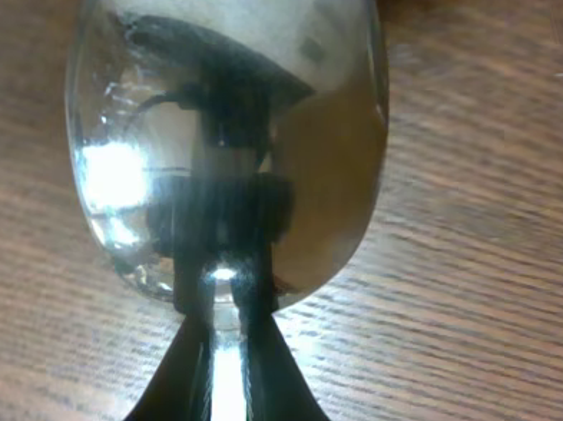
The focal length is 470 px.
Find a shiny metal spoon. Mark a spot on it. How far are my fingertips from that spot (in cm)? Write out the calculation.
Where the fingertips would meet: at (224, 333), depth ≈ 9.5 cm
Shiny metal spoon: at (227, 86), depth ≈ 6.9 cm
Forward = object depth − fingertip depth = 6.9 − 9.5 = -2.6 cm
Right of the fingertips ≈ 0.0 cm
Down from the fingertips ≈ -4.6 cm
Distance = √(forward² + right² + down²) = √((-2.6)² + 0.0² + (-4.6)²) = 5.3 cm
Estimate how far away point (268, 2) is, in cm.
6.4
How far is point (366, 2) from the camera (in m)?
0.065
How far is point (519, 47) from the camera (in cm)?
6.8
